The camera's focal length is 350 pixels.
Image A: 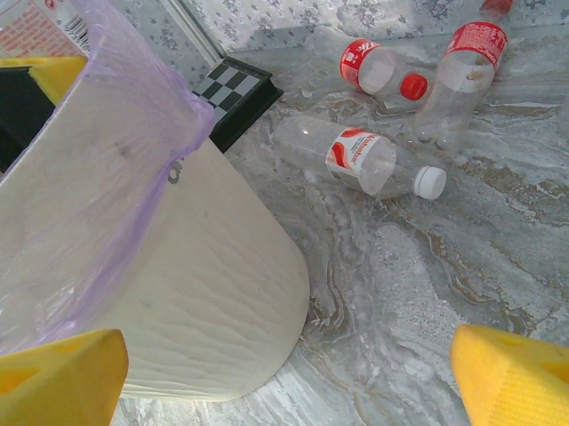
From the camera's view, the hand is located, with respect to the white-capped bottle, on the left.
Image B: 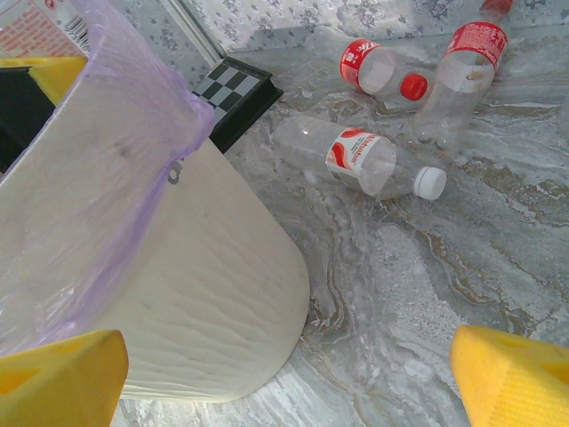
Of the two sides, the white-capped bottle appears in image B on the right.
